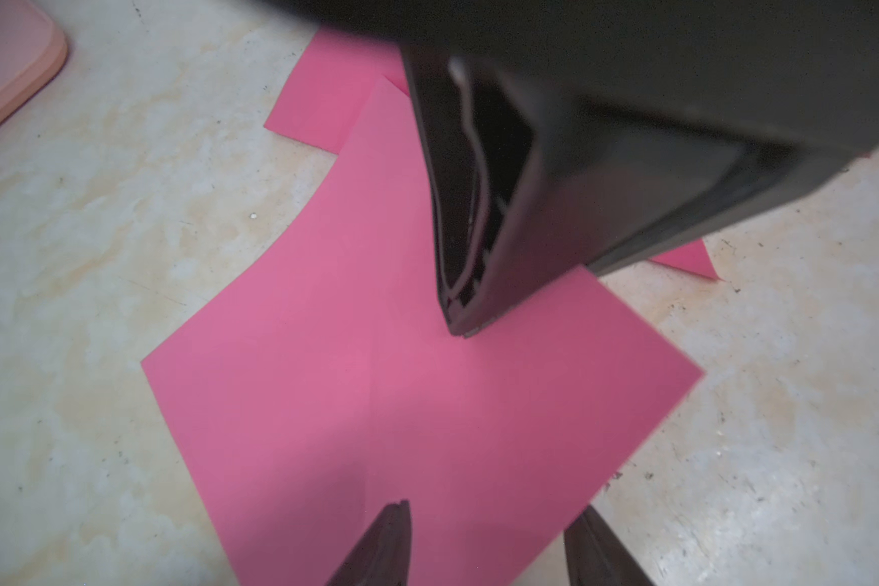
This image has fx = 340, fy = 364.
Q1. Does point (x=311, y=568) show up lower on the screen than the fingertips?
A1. yes

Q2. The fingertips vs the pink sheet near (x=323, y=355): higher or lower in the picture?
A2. lower

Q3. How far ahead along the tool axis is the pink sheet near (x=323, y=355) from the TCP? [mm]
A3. 65 mm

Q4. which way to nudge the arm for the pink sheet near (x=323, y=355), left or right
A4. left

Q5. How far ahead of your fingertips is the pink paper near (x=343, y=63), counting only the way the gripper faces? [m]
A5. 0.178 m

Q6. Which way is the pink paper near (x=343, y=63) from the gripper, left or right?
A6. left

